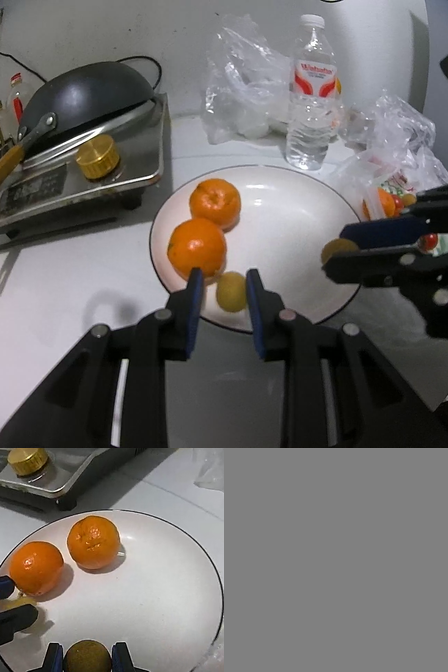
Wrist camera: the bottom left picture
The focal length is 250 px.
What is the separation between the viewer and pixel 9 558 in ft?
0.649

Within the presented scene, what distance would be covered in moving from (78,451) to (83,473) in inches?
1.26

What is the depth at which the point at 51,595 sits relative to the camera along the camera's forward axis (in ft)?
0.646

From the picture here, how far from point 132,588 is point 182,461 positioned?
11.70 inches

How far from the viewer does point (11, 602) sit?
18.0 centimetres

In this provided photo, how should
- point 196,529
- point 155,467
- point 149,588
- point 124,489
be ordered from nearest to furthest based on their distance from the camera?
point 149,588
point 196,529
point 124,489
point 155,467

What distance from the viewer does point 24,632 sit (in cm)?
17.2

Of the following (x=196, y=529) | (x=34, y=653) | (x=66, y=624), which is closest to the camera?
(x=34, y=653)

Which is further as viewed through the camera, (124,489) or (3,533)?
(124,489)

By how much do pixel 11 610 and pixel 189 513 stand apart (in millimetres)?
230

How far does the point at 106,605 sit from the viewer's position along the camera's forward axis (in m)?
0.190

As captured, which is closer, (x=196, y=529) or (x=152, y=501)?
(x=196, y=529)

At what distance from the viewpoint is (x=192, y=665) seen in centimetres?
12.9

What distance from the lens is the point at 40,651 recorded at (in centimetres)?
16.0

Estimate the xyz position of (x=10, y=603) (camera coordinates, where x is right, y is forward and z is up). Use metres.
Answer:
(-0.079, 0.178, -0.033)

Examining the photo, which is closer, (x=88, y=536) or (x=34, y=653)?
(x=34, y=653)

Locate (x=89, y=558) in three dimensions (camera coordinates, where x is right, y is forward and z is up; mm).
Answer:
(-18, 194, 1)

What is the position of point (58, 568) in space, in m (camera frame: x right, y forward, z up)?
(-0.040, 0.182, -0.007)

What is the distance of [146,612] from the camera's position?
18.4cm

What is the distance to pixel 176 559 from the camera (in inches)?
8.11

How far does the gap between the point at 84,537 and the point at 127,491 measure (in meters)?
0.155

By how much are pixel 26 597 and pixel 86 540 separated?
68 millimetres

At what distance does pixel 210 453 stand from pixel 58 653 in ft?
1.002
